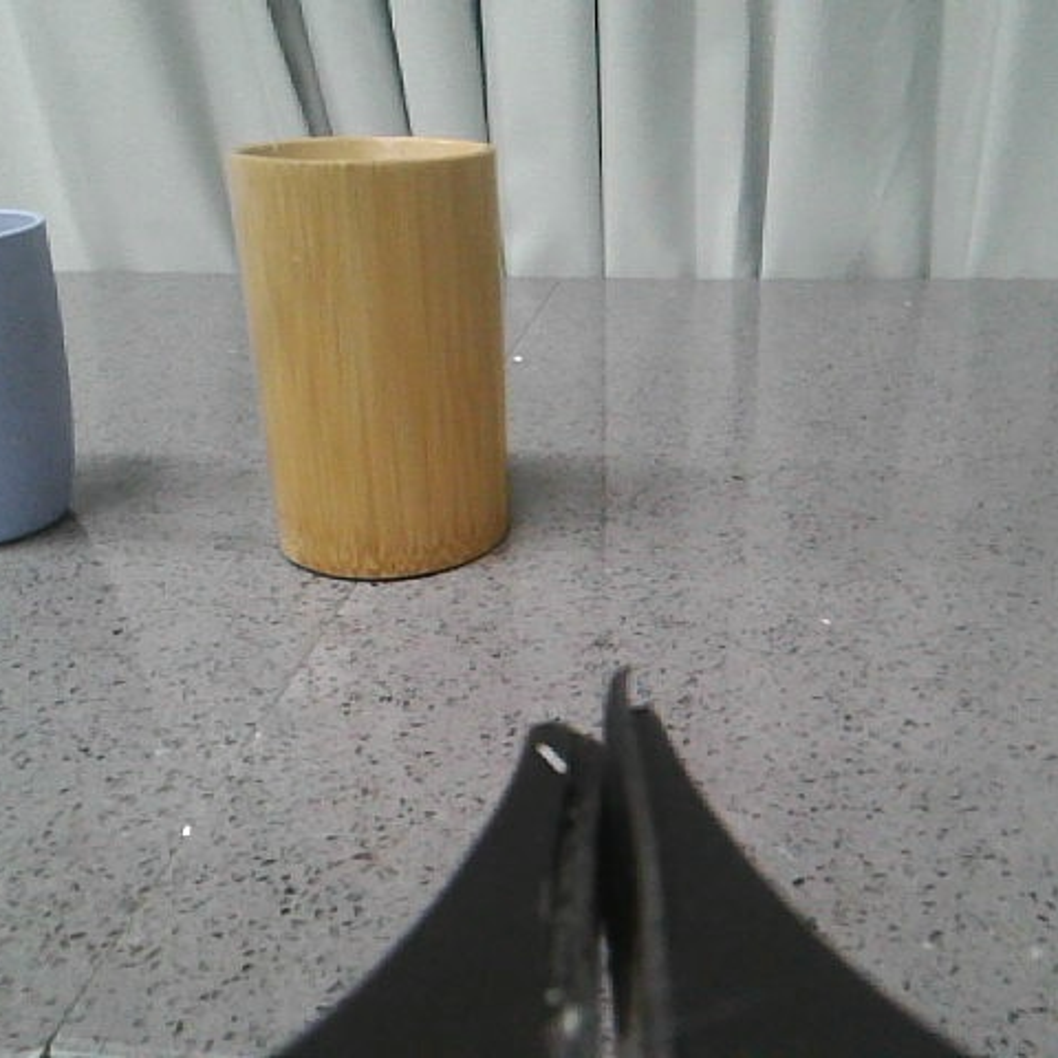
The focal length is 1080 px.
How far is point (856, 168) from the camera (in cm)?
71.2
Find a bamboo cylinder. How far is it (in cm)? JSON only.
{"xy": [366, 236], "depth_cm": 30.9}
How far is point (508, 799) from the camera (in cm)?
9.4
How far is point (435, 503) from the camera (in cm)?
34.7
